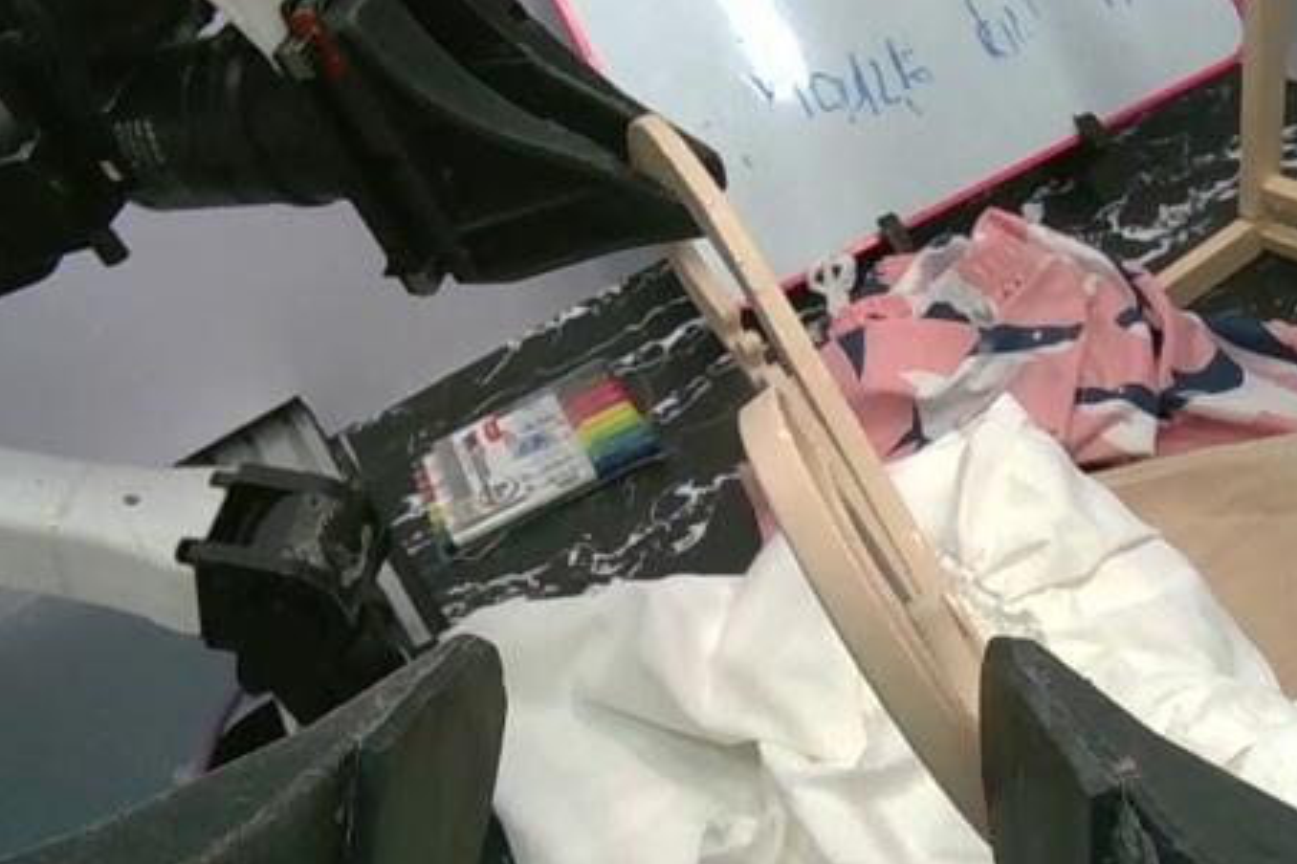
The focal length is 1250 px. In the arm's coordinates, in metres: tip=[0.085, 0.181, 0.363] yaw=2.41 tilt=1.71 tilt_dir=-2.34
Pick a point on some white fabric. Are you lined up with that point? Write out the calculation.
White fabric: at (741, 845)
Where the gripper would land, going straight down: below the image
Error right in the image ≈ -0.087 m
Error up in the image ≈ 0.176 m
Image right, in the arm's axes = (cos(yaw), sin(yaw)) = (cos(2.41), sin(2.41)) = (-0.744, 0.668)
Image up, in the arm's axes = (-sin(yaw), cos(yaw)) = (-0.668, -0.744)
Move = error right × image right + error up × image up = -0.087 × (-0.744, 0.668) + 0.176 × (-0.668, -0.744) = (-0.053, -0.189) m
Goal = tip + move = (0.085, 0.181) + (-0.053, -0.189) = (0.032, -0.008) m
Distance to move = √((-0.053)² + (-0.189)²) = 0.196 m
Lined up (within 0.02 m)? 0.196 ≥ 0.02, so no
